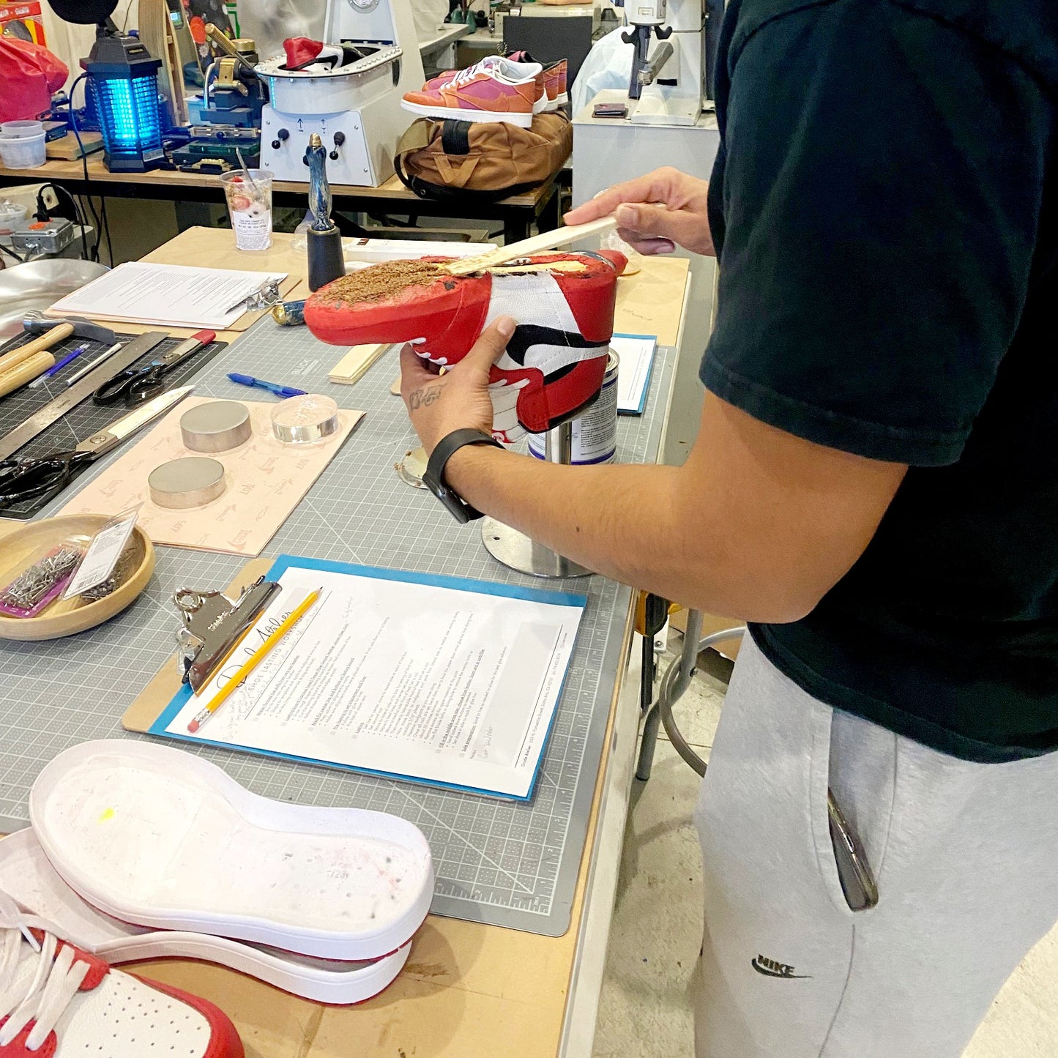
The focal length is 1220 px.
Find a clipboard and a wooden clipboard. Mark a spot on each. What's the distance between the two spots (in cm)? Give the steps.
Clipboard: at (169, 326), depth ≈ 133.2 cm
Wooden clipboard: at (188, 328), depth ≈ 132.5 cm
Offset across the image ≈ 2.3 cm
Depth offset = 133.2 - 132.5 = 0.7 cm
Distance = √(offset across the image² + depth offset²) = √(2.3² + 0.7²) = 2.4 cm
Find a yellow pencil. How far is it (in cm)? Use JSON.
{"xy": [255, 659], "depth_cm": 88.8}
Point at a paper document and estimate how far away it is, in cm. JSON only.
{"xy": [399, 678], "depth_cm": 87.6}
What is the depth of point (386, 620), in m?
0.922
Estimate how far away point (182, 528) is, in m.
1.019
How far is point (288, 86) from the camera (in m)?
1.720
